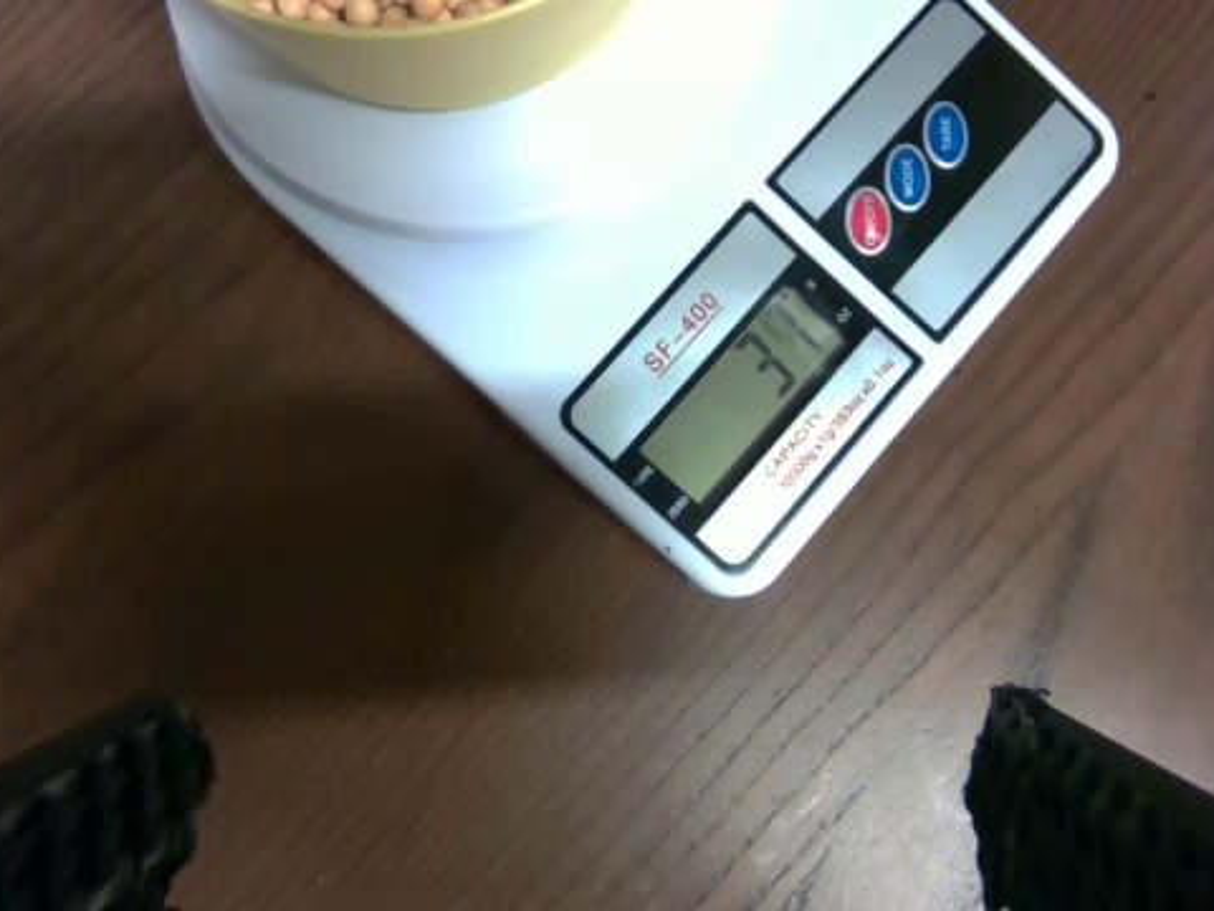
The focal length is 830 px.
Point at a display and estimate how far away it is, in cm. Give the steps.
Location: (782, 353)
Opposite edges: (668, 475), (816, 315)
Size in the image = √((816 - 668)² + (475 - 315)²) = 218 px
Real size ≈ 5.0 cm
Distance = focal length · real size / size in the image = 830 · 5.0 / 218 = 19.0 cm
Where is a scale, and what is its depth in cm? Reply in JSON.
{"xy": [704, 244], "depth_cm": 18.8}
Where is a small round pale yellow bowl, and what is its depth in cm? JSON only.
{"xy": [469, 61], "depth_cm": 14.4}
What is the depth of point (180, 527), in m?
0.201
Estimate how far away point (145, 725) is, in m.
0.088
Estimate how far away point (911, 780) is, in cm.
19.3
